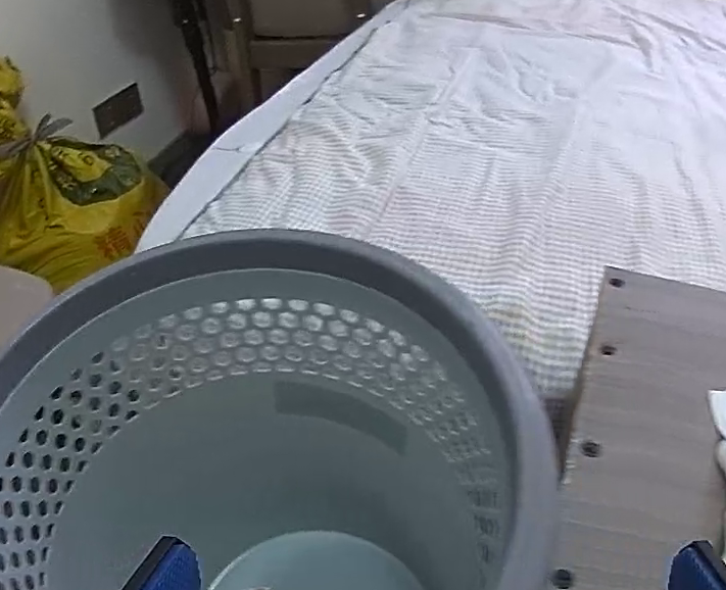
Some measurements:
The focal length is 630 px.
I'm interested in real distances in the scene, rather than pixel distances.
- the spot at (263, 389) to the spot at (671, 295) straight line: 9 in
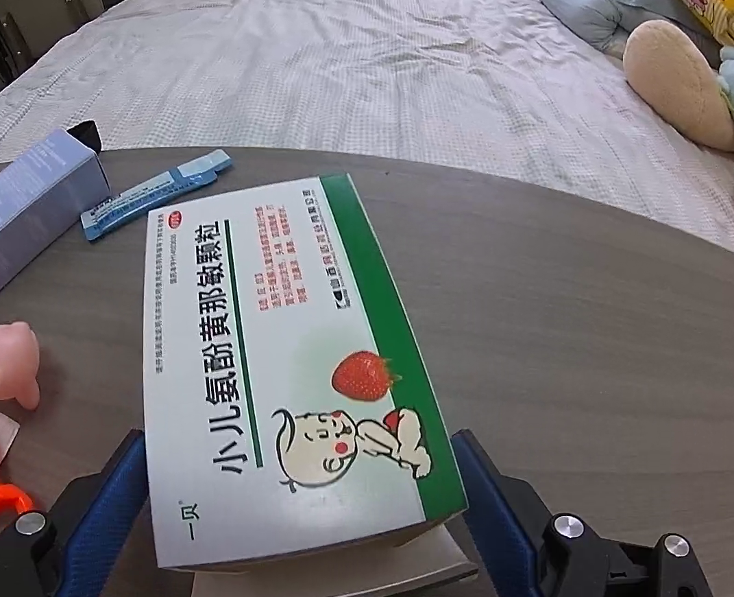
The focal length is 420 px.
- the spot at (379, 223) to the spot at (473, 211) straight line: 2 in
